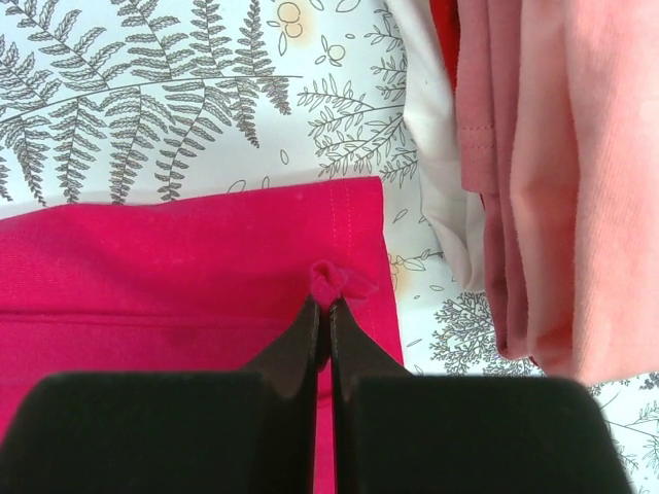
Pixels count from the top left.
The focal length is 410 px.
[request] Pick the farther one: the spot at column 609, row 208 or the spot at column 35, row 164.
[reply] the spot at column 35, row 164
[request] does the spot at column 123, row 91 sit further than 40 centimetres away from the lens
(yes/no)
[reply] no
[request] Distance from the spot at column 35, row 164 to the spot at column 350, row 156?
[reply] about 13.1 centimetres
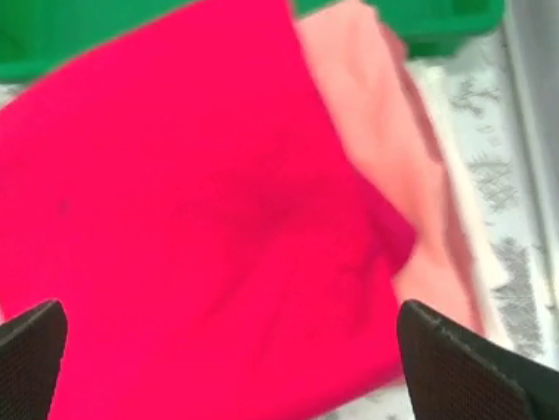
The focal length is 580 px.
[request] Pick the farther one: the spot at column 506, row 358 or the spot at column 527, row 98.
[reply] the spot at column 527, row 98
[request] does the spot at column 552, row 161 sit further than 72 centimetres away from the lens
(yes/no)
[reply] no
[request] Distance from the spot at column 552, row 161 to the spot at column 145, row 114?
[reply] about 31.0 centimetres
